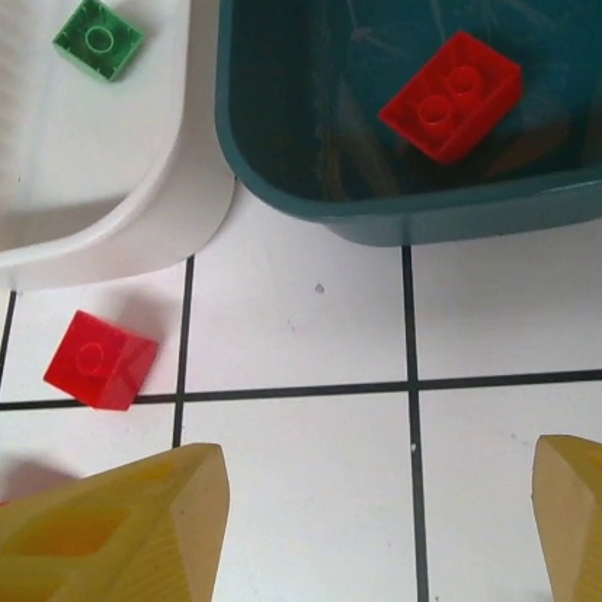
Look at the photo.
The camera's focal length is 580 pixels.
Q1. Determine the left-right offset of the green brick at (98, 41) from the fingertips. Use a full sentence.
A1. I need to move sideways to line up with the green brick at (98, 41), and the move is 14.0 centimetres to the left.

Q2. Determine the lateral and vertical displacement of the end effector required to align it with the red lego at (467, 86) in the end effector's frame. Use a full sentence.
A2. Pointing the fingers straight at the red lego at (467, 86) calls for a shift of 3.8 centimetres to the right and 3.3 centimetres up.

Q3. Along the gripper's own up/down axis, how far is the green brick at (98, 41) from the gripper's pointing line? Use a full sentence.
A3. In the gripper's own frame, the green brick at (98, 41)'s up/down displacement from the approach line is 4.2 centimetres up.

